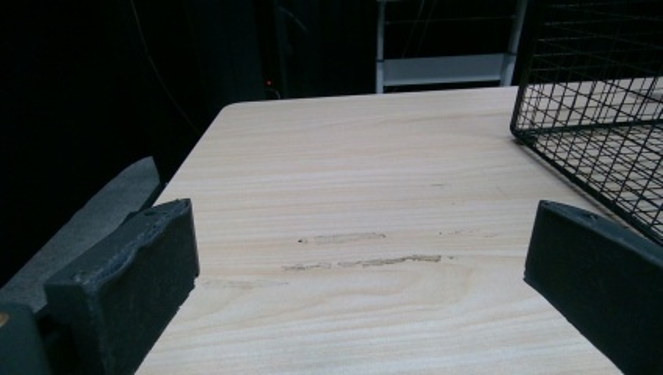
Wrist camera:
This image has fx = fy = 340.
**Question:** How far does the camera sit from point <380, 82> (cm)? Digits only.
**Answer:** 210.6

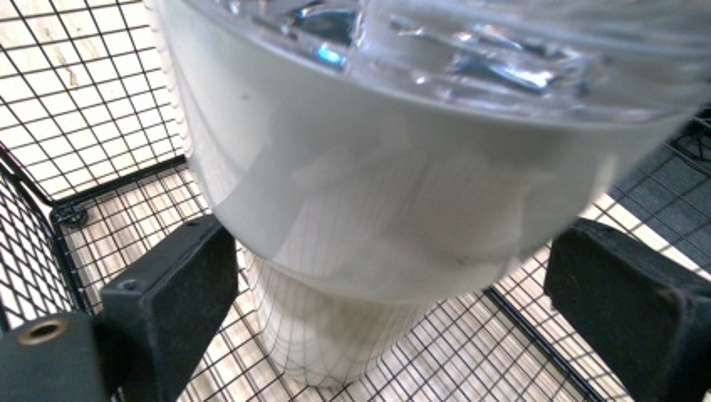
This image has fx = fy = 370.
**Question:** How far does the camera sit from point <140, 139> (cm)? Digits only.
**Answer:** 27.8

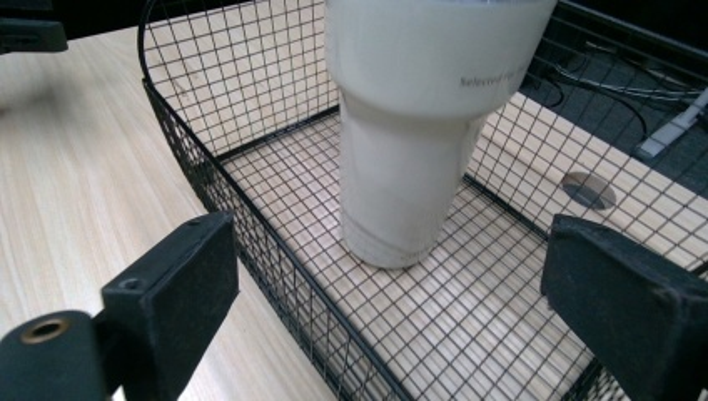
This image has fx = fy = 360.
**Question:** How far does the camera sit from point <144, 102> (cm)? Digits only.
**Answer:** 39.9

